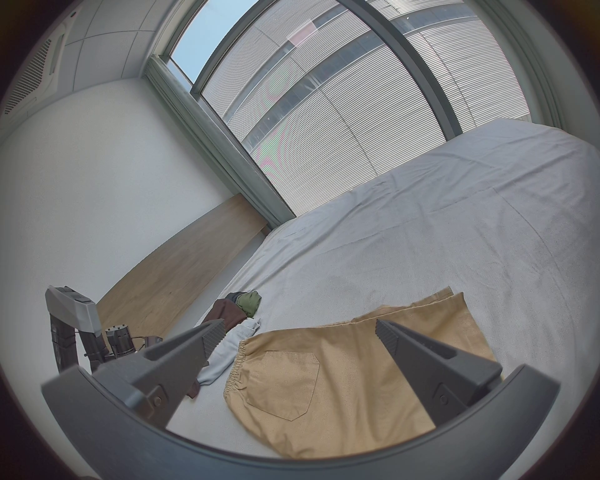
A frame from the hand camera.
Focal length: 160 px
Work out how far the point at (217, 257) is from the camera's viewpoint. It's 1060 millimetres away.
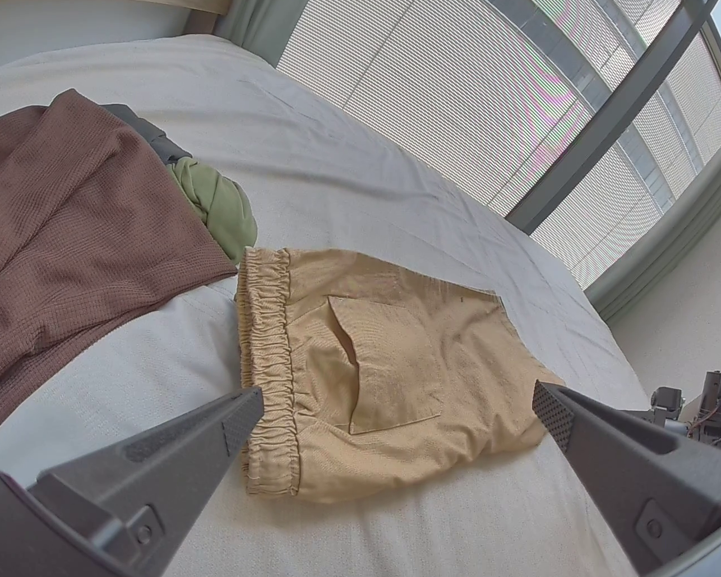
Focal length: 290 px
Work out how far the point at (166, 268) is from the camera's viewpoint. It's 191 millimetres away.
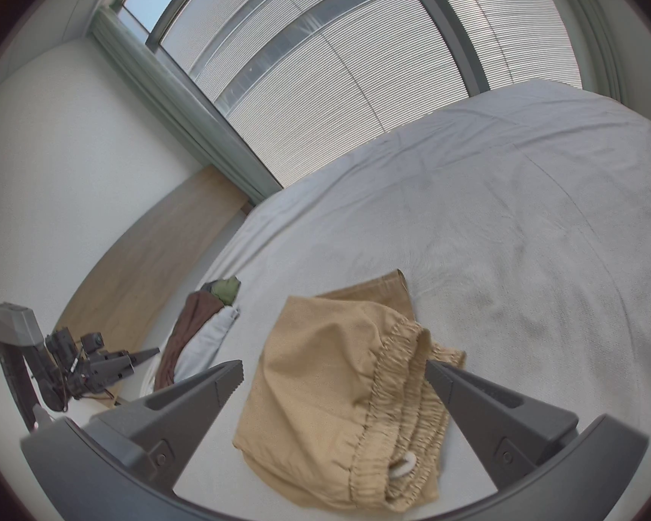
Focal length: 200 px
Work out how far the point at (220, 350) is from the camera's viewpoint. It's 417 millimetres away.
